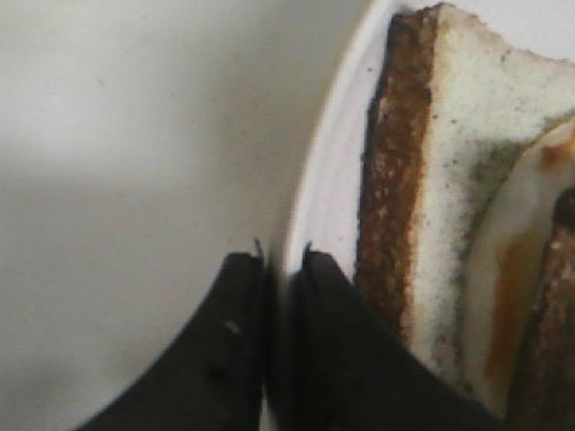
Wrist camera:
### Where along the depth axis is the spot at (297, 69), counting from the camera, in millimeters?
around 229 mm

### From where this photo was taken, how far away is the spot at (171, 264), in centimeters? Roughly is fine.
around 19 cm

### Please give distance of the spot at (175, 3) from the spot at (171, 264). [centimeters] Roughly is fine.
around 8 cm

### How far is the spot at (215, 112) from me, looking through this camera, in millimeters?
around 206 mm

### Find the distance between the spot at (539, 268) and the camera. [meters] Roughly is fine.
around 0.14 m

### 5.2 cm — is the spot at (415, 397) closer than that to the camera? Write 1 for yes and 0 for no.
0

